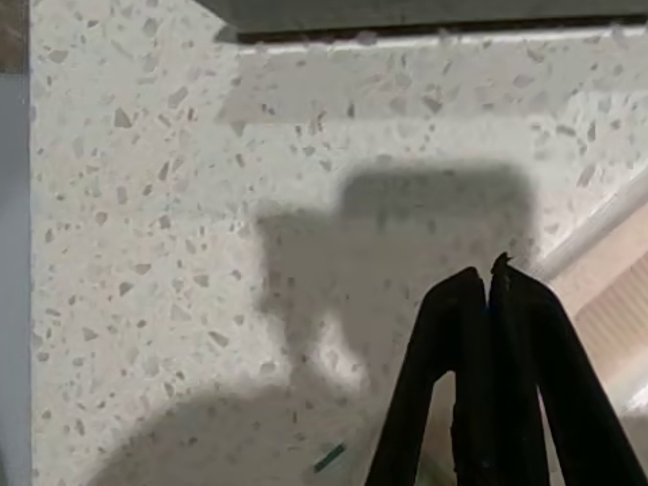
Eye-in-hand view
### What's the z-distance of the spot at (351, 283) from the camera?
About 21.9 cm.

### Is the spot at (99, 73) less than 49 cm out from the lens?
Yes.

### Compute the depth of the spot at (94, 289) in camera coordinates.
About 23.7 cm.

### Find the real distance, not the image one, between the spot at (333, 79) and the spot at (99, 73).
About 6.2 cm.

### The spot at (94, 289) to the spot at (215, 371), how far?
About 3.9 cm.

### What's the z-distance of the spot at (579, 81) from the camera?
About 20.7 cm.

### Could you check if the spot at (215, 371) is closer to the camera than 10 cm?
No.

